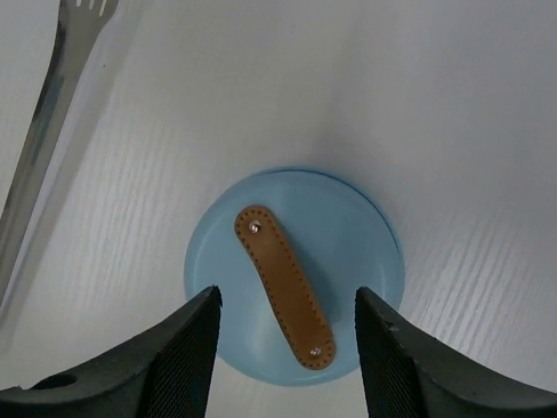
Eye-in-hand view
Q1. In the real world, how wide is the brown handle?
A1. 19 mm.

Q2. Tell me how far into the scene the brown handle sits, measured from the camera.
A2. 198 mm.

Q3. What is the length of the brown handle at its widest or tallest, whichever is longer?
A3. 83 mm.

